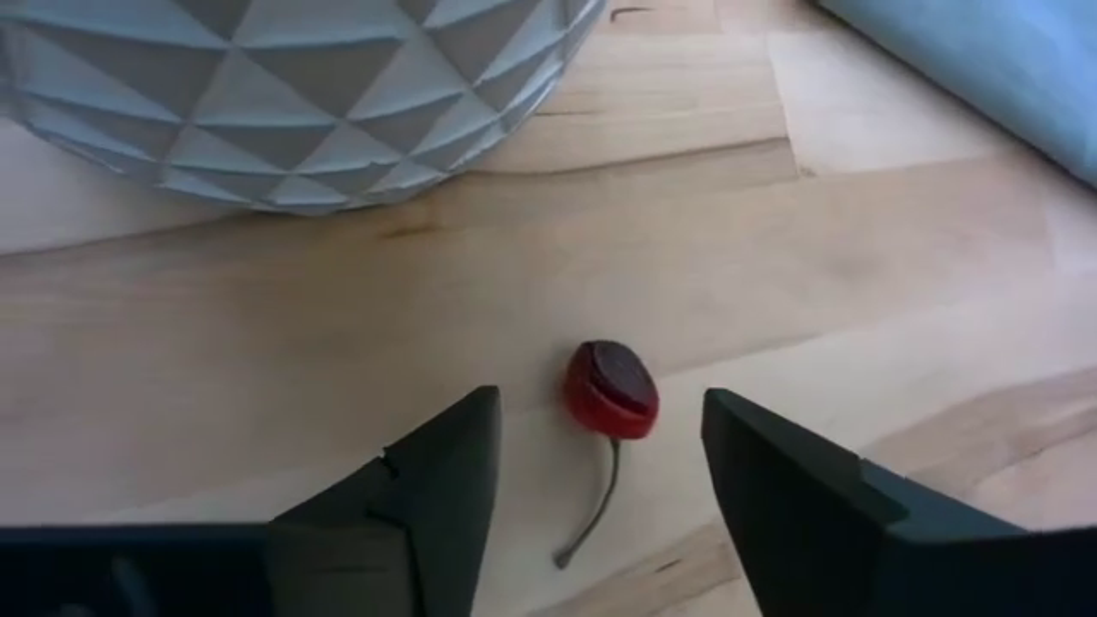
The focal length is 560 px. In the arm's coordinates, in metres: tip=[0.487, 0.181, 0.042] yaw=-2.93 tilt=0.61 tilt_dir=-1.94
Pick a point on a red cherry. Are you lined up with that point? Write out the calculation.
Red cherry: pixel (611, 389)
Spot straight below the gripper: (584, 409)
Gap right in the image ~ 0.005 m
Gap up in the image ~ 0.004 m
Image right, in the arm's axes = (cos(yaw), sin(yaw)) = (cos(-2.93), sin(-2.93)) = (-0.978, -0.210)
Image up, in the arm's axes = (-sin(yaw), cos(yaw)) = (0.210, -0.978)
Move = gap right * image right + gap up * image up = 0.005 * (-0.978, -0.210) + 0.004 * (0.210, -0.978) = (-0.004, -0.005) m
Target = tip + move = (0.487, 0.181) + (-0.004, -0.005) = (0.483, 0.176) m
Length of the move = sqrt((-0.004)**2 + (-0.005)**2) = 0.006 m
Lined up (within 0.02 m)? 0.006 < 0.02, so yes
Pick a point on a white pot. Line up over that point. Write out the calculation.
White pot: pixel (292, 95)
Spot straight below the gripper: (584, 409)
Gap right in the image ~ -0.056 m
Gap up in the image ~ 0.036 m
Image right, in the arm's axes = (cos(yaw), sin(yaw)) = (cos(-2.93), sin(-2.93)) = (-0.978, -0.210)
Image up, in the arm's axes = (-sin(yaw), cos(yaw)) = (0.210, -0.978)
Move = gap right * image right + gap up * image up = -0.056 * (-0.978, -0.210) + 0.036 * (0.210, -0.978) = (0.062, -0.023) m
Target = tip + move = (0.487, 0.181) + (0.062, -0.023) = (0.549, 0.158) m
Length of the move = sqrt(0.062**2 + (-0.023)**2) = 0.066 m
Lined up already (within 0.02 m)? 0.066 >= 0.02, so no
